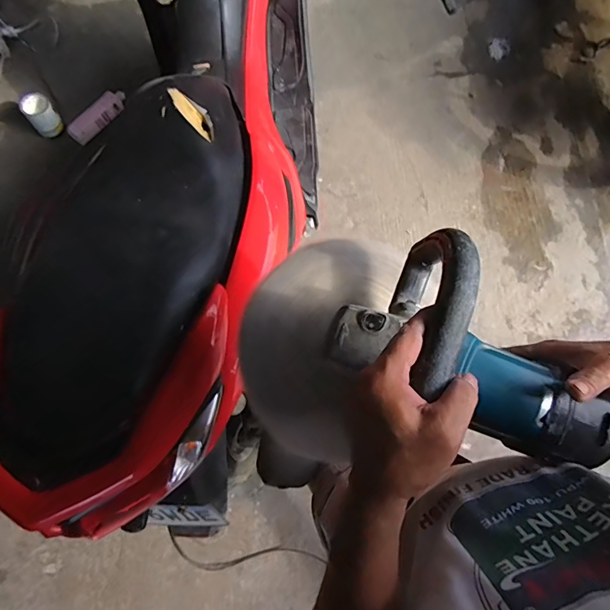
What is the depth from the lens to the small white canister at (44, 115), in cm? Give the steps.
Edge pixels: (26, 94), (58, 136)
Real span across the line of sight ≈ 19.4 cm
Span in the image = √((58 − 26)² + (136 − 94)²) = 53 px
Focal length ≈ 420 px
Distance from the camera = focal length × real span ÷ span in the image = 420 × 19.4 ÷ 53 = 153.7 cm
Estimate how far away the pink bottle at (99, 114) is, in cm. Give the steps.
Edge pixels: (72, 139), (124, 93)
Real span across the line of sight ≈ 26.1 cm
Span in the image = √((124 − 72)² + (139 − 93)²) = 69 px
Distance from the camera = focal length × real span ÷ span in the image = 420 × 26.1 ÷ 69 = 158.9 cm
